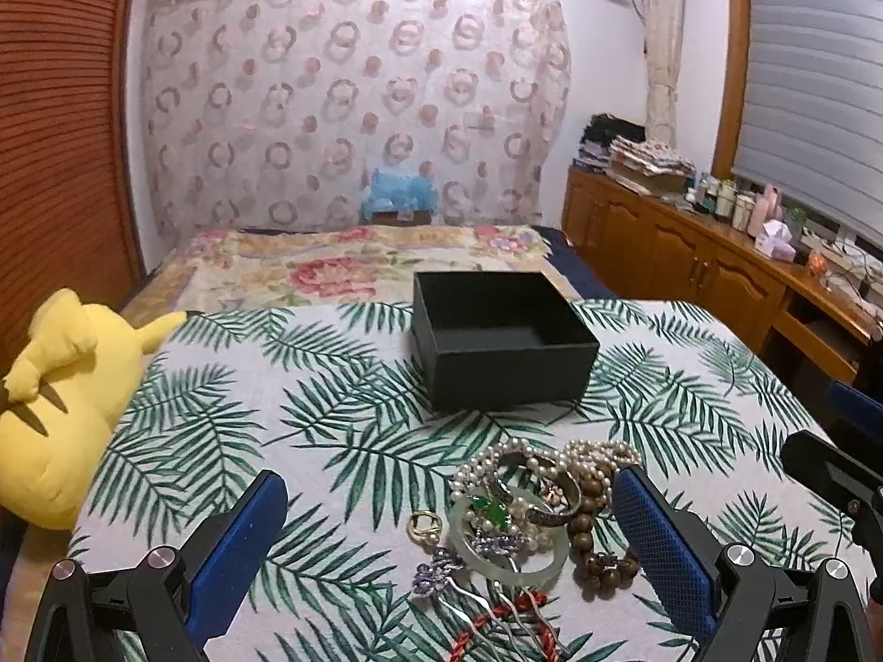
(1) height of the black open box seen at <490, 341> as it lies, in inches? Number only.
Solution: 2.3
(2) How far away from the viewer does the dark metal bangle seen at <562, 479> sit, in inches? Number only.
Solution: 9.7
